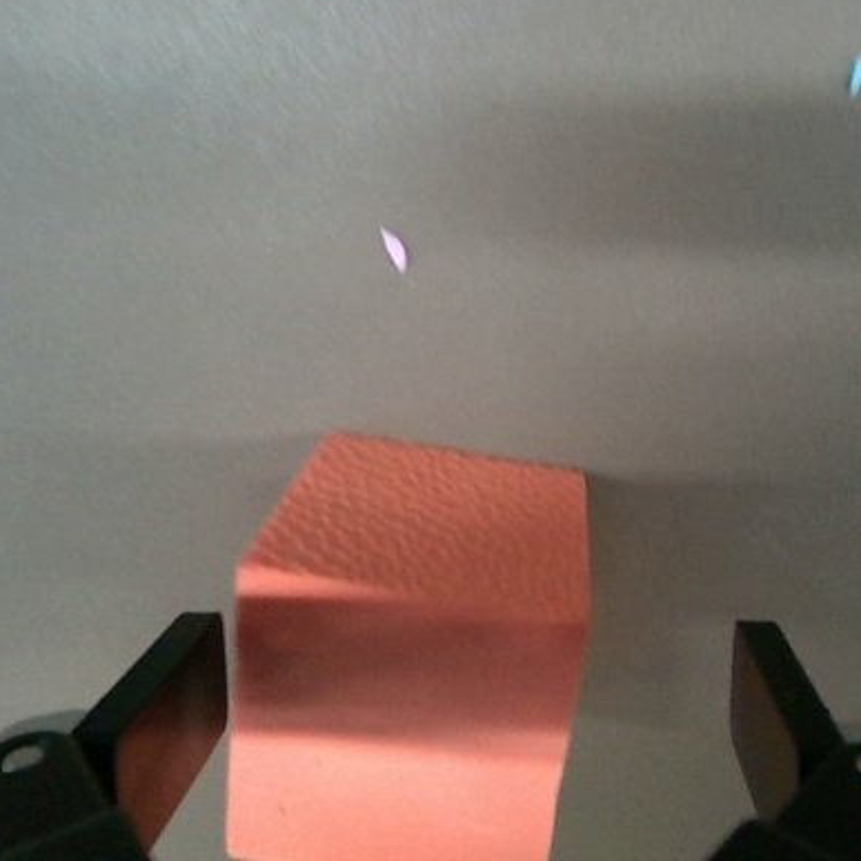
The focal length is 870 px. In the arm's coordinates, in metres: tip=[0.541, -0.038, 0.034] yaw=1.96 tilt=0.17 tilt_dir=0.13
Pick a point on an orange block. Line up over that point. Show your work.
Orange block: at (410, 664)
Where the gripper would land: (480, 662)
Offset right in the image: about -0.009 m
Offset up in the image: about 0.012 m
Image right, in the arm's axes = (cos(yaw), sin(yaw)) = (cos(1.96), sin(1.96)) = (-0.379, 0.925)
Image up, in the arm's axes = (-sin(yaw), cos(yaw)) = (-0.925, -0.379)
Move = offset right * image right + offset up * image up = -0.009 * (-0.379, 0.925) + 0.012 * (-0.925, -0.379) = (-0.008, -0.013) m
New position = tip + move = (0.541, -0.038) + (-0.008, -0.013) = (0.533, -0.051) m
Length of the move = sqrt((-0.008)^2 + (-0.013)^2) = 0.015 m
Already lined up (within 0.02 m)? 0.015 < 0.02, so yes
